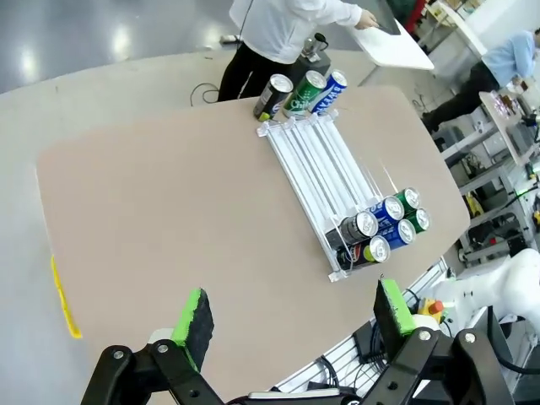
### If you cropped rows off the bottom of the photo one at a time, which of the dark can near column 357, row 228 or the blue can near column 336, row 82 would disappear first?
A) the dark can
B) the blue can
A) the dark can

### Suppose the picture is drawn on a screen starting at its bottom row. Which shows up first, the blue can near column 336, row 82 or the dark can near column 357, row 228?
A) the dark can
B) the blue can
A) the dark can

